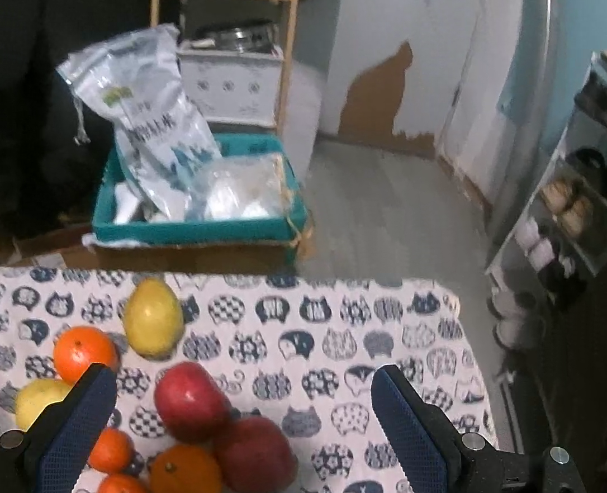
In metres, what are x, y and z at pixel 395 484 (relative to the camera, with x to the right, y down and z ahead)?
(0.103, 0.230, 0.276)

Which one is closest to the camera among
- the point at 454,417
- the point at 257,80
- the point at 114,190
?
the point at 454,417

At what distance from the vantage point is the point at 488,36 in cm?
127.4

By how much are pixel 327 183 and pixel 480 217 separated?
75.4 cm

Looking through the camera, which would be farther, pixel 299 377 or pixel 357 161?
pixel 357 161

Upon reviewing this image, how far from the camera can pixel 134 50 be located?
467 millimetres

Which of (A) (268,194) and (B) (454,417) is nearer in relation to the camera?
(B) (454,417)

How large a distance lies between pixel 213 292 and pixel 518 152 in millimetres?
1340

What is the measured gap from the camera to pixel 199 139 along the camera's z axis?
2.056 ft

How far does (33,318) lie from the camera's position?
30.5cm

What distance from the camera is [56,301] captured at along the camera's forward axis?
1.083 ft

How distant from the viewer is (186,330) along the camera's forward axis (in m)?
0.361

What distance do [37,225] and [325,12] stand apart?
1.020 m

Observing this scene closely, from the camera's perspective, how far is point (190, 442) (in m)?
0.256

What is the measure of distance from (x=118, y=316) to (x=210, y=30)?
719 mm

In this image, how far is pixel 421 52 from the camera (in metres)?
1.401

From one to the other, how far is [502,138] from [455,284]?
2.722ft

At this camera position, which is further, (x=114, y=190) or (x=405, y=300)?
(x=114, y=190)

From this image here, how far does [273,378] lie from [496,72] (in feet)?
5.565

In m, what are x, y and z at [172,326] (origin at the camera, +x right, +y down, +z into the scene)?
(-0.127, 0.078, 0.316)

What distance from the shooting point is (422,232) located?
1271 mm

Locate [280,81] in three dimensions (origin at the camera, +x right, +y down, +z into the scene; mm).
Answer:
(-38, -354, 680)

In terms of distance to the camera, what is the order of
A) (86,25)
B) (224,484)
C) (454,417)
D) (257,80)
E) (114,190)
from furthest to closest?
(257,80)
(114,190)
(86,25)
(454,417)
(224,484)
